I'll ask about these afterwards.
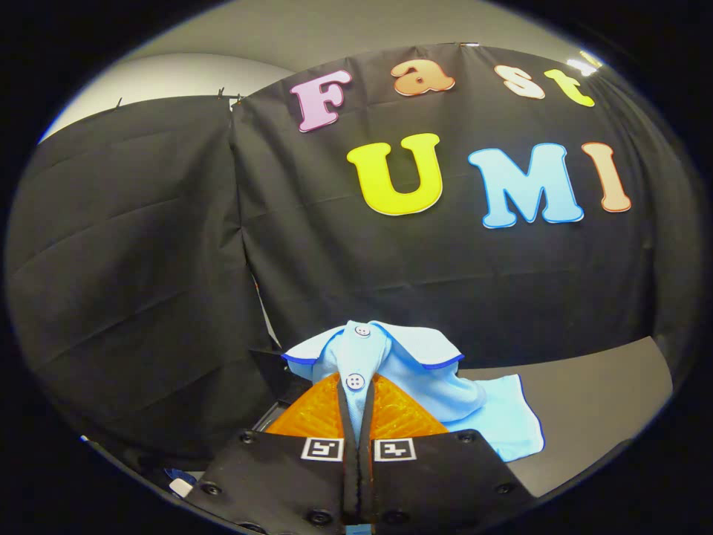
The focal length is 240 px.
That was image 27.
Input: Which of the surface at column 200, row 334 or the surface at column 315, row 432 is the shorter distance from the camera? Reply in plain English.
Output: Between the surface at column 200, row 334 and the surface at column 315, row 432, the one that comes first in depth is the surface at column 315, row 432.
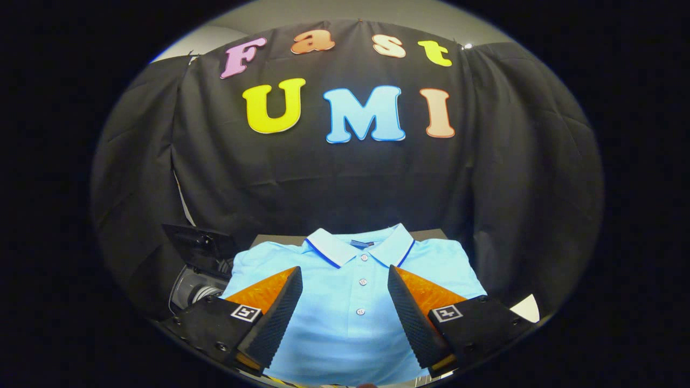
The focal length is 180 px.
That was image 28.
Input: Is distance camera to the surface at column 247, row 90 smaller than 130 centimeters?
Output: yes
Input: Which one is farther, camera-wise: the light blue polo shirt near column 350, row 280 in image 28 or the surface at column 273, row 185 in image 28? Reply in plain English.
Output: As for the light blue polo shirt near column 350, row 280 in image 28 and the surface at column 273, row 185 in image 28, the farther away is the surface at column 273, row 185 in image 28.
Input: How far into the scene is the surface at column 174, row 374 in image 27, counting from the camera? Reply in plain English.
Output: The camera sees the surface at column 174, row 374 in image 27 at a depth of 59.1 centimeters.
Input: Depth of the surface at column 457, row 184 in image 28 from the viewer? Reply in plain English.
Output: Measured from the camera, the surface at column 457, row 184 in image 28 is 79.4 centimeters away.
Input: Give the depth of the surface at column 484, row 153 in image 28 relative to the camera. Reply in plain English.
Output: Seen from the camera, the surface at column 484, row 153 in image 28 lies at a depth of 65.0 centimeters.
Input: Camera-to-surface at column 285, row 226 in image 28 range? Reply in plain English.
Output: The camera's distance to the surface at column 285, row 226 in image 28 comes out to 91.0 centimeters.
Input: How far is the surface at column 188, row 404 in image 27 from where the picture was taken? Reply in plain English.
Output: Along the camera's viewing axis, the surface at column 188, row 404 in image 27 is 59.8 centimeters out.
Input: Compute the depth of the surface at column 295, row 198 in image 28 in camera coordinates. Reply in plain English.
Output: The estimated depth of the surface at column 295, row 198 in image 28 from the camera is 85.6 centimeters.
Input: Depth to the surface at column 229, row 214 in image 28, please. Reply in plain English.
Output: The distance between the lens and the surface at column 229, row 214 in image 28 is 81.6 centimeters.
